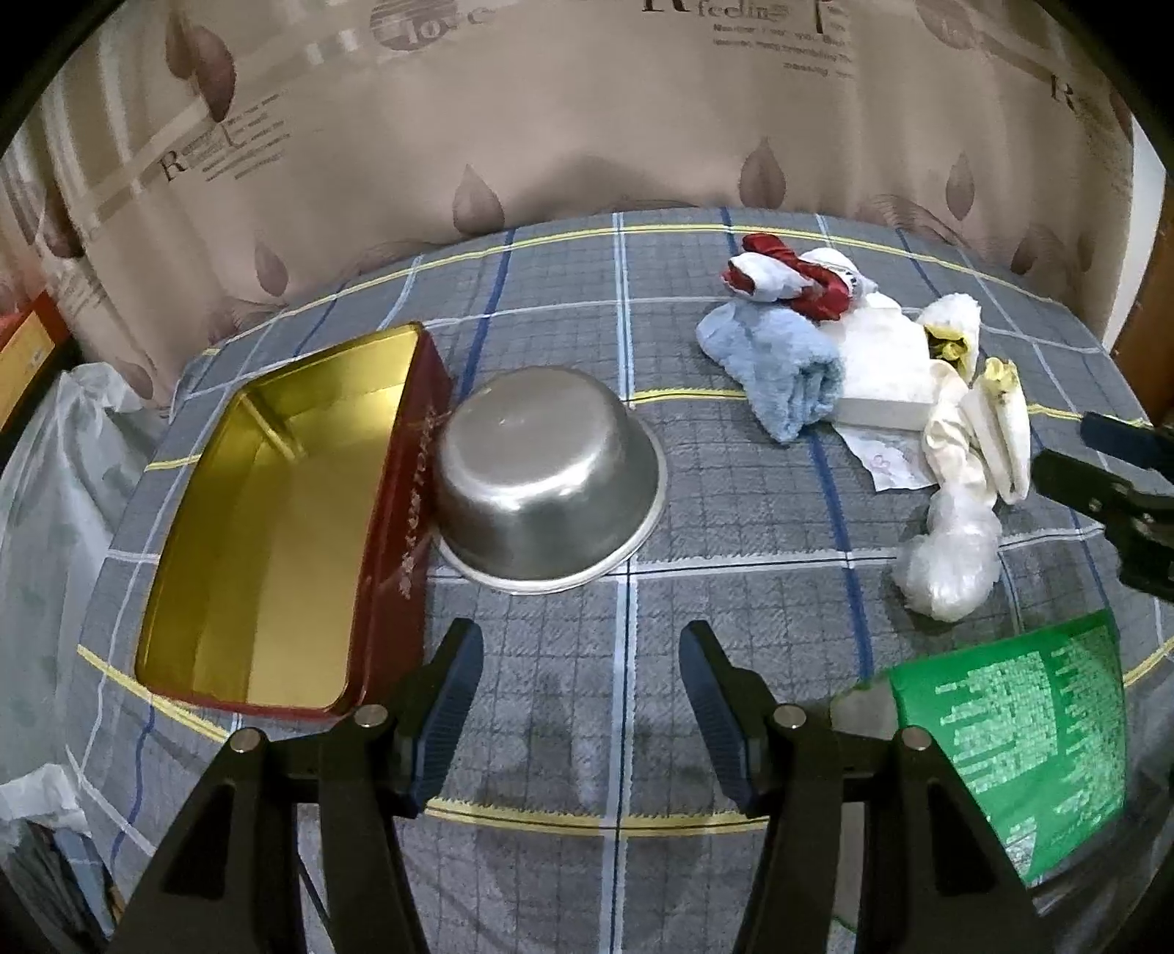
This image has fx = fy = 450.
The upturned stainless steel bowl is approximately 11.2 centimetres in width.
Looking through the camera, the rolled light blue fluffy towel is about 19.3 centimetres away.
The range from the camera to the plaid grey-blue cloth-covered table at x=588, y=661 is 17.6 centimetres.
